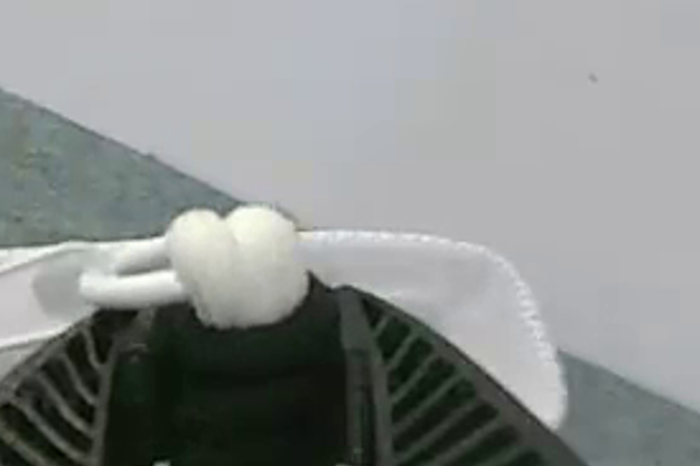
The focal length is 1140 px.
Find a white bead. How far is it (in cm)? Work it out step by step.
Position in the image: (235, 263)
Edge pixels: (178, 271), (302, 264)
Apparent span = sqrt((302 - 178)^2 + (271 - 264)^2) = 124 px
Physical span: about 1.4 cm
Distance = focal length * physical span / apparent span = 1140 * 1.4 / 124 = 12.9 cm
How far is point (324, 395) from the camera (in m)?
0.12
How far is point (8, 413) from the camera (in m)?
0.10
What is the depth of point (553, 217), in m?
0.55
